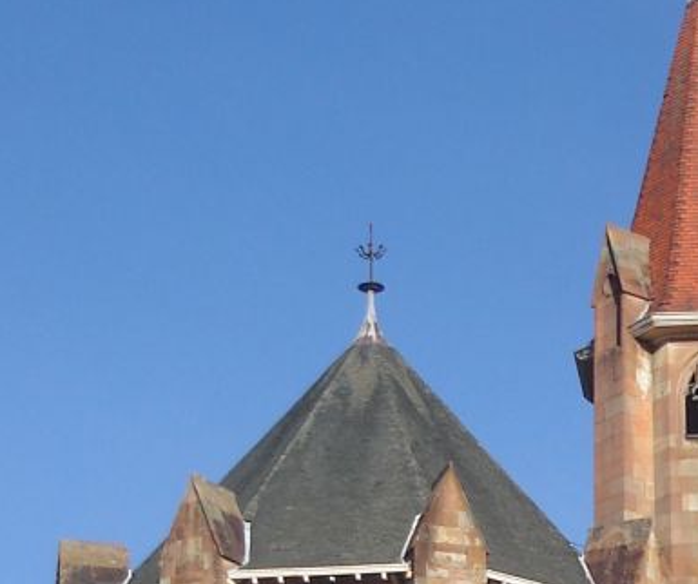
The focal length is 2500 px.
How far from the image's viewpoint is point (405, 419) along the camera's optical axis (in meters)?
44.7

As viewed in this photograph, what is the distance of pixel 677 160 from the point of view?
49254 mm

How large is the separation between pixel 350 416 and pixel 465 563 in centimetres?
577

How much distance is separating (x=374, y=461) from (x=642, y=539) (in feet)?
15.9

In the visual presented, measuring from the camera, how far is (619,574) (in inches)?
1686

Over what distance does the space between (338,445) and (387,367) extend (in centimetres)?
277

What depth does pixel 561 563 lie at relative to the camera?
4299 cm

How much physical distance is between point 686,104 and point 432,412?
901 cm

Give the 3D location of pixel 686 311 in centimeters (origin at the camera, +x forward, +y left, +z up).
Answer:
(4589, -620, -35)

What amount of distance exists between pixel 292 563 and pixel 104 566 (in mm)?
5012

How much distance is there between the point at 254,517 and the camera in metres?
41.9

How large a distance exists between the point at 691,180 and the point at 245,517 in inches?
484

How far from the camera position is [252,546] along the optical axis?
41.2 m

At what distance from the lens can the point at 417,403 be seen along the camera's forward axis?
45.8 metres

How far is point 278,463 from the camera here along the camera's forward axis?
1715 inches

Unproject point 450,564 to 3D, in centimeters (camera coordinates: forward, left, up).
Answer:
(3970, -161, -434)

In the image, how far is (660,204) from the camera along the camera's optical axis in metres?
48.8

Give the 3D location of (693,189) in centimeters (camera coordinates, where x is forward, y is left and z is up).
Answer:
(4836, -667, 199)
